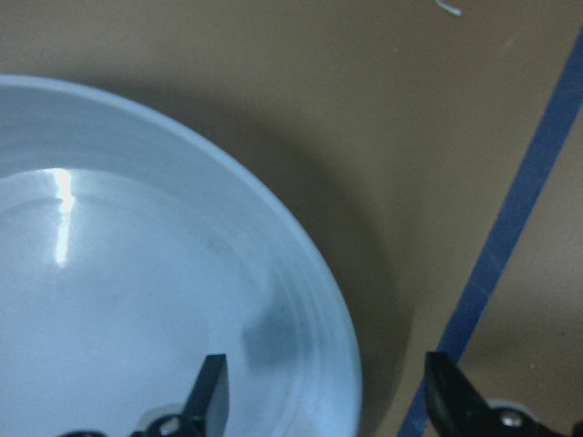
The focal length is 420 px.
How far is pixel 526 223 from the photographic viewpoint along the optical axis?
140 mm

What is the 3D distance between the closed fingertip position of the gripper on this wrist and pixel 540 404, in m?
0.084

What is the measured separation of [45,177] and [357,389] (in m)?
0.126

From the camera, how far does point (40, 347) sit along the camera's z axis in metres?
0.166

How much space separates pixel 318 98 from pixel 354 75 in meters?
0.013

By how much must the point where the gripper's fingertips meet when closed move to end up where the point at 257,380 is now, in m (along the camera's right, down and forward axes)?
(-0.026, 0.005, 0.004)

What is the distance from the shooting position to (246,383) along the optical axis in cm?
16.5

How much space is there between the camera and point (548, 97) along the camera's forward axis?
128 mm

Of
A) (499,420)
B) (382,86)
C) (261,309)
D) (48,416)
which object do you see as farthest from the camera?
(48,416)

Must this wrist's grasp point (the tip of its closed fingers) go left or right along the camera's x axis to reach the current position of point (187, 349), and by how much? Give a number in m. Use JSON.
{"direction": "left", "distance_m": 0.052}

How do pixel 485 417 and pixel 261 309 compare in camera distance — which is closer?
pixel 485 417

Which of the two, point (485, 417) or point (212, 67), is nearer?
point (485, 417)

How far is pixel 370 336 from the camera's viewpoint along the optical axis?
15.7 centimetres

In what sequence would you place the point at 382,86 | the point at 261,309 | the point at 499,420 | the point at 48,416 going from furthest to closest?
1. the point at 48,416
2. the point at 261,309
3. the point at 382,86
4. the point at 499,420

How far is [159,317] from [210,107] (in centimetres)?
7.9

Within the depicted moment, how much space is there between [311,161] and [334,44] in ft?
0.119

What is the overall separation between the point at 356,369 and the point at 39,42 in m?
0.148

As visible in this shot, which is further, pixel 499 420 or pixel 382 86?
pixel 382 86

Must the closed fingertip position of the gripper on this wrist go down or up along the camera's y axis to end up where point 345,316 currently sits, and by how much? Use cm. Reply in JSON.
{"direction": "up", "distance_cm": 2.7}

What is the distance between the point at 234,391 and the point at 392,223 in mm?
90

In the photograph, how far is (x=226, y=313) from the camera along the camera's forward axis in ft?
0.510

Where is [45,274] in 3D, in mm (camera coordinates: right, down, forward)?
(-91, 21, 155)

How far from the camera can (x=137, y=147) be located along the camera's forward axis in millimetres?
127

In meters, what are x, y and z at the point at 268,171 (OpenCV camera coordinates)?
(-0.008, -0.016, 0.141)

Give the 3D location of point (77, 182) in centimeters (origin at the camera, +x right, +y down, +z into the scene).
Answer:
(-7.2, -1.2, 14.1)

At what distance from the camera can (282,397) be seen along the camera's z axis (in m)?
0.164

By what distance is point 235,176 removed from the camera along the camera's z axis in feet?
0.391
